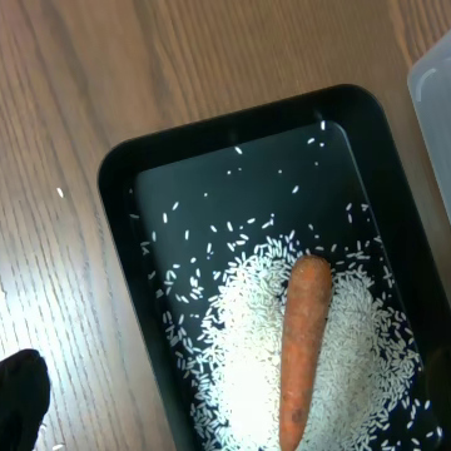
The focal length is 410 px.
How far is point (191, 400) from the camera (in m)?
0.268
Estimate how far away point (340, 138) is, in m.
0.298
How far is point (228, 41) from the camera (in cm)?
29.7
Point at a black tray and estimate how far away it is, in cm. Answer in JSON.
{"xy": [179, 163], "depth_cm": 28.1}
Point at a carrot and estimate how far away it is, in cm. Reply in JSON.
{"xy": [311, 276], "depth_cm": 26.0}
